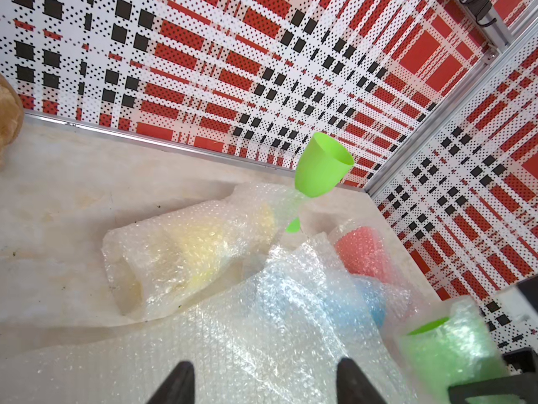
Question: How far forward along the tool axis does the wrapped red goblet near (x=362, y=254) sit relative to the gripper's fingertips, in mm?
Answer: 352 millimetres

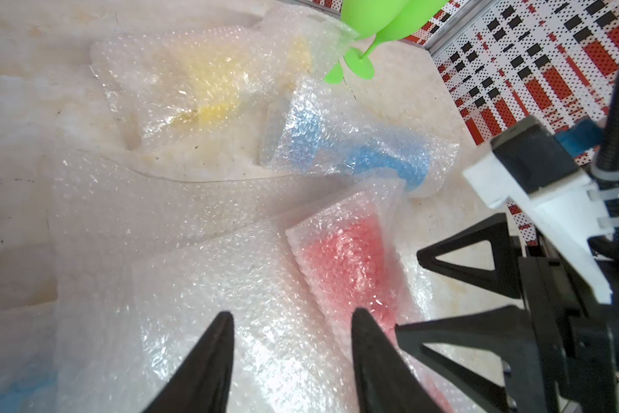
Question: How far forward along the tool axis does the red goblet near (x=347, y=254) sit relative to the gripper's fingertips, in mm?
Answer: 139 millimetres

